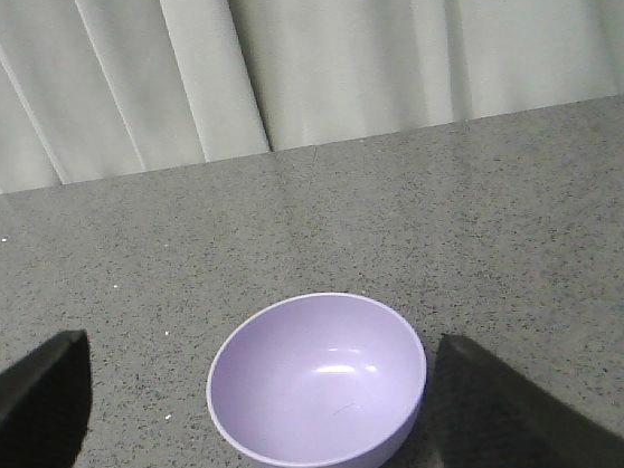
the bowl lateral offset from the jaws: Right 3.8 cm
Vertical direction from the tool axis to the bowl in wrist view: Down
